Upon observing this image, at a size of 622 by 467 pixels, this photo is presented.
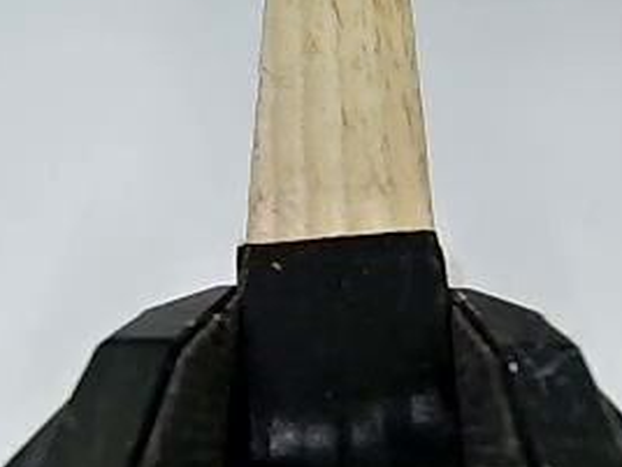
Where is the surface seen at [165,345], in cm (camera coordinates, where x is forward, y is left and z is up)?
(7.4, 1.5, -1.2)

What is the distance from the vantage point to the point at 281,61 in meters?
0.124

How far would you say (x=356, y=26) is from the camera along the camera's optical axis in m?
0.127

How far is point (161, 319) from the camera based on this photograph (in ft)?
0.269

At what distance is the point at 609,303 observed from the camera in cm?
25.0

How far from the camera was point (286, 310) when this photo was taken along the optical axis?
0.095 m

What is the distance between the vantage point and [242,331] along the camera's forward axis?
0.094m

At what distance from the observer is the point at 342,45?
12.5cm

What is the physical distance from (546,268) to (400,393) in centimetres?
19.4

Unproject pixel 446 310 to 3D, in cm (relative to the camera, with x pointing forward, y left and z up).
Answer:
(9.2, -1.8, -1.0)

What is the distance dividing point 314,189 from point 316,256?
13 mm

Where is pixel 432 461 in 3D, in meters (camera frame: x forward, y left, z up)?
(0.082, -0.015, -0.027)

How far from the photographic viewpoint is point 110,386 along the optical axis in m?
0.069

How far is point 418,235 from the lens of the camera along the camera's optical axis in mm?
100
